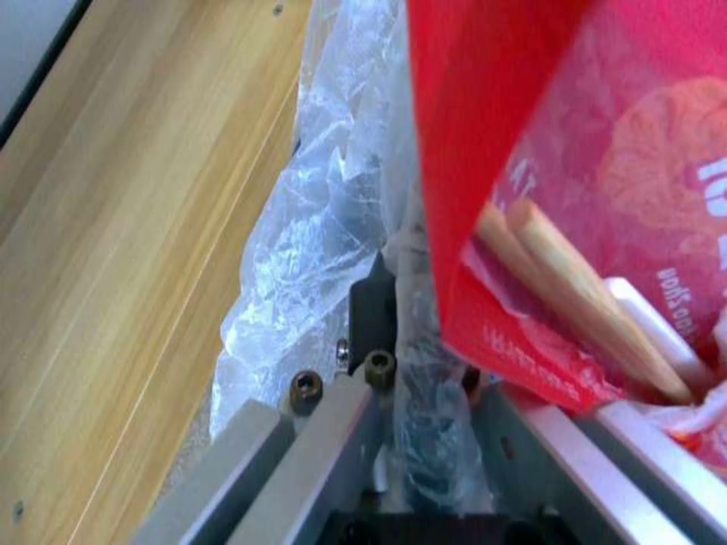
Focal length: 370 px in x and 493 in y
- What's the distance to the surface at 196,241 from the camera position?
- 38.4 centimeters
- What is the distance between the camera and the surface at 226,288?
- 37.3 centimeters
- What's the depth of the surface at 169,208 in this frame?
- 39.9 centimeters
